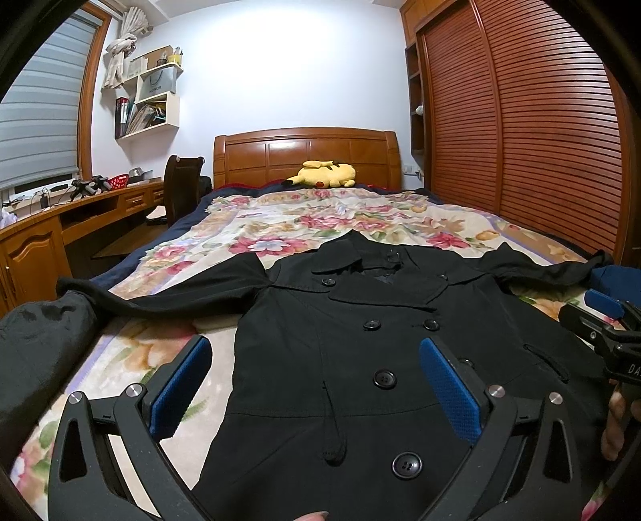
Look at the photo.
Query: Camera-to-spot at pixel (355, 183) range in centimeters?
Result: 159.6
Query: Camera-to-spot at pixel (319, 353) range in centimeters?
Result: 26.2
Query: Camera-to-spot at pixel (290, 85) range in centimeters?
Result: 151.1
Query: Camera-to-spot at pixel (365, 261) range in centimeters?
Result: 47.7
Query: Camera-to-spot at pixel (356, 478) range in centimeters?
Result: 12.7
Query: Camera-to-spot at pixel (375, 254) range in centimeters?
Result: 50.1
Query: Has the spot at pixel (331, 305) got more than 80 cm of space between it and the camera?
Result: Nope.
